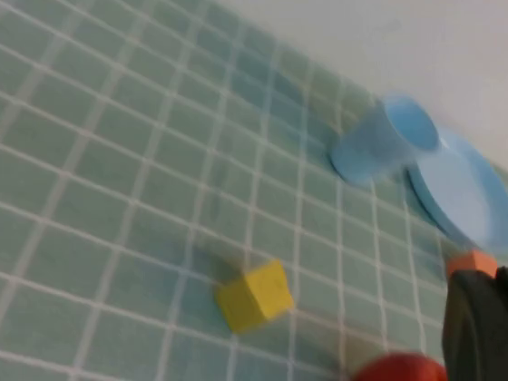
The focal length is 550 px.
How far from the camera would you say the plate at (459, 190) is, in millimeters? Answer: 678mm.
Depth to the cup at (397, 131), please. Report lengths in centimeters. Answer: 49.9cm.
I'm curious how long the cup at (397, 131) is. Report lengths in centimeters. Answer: 10.4cm.
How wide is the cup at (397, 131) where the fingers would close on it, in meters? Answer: 0.060m.
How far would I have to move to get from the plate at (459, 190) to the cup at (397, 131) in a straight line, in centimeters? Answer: 22.0cm.
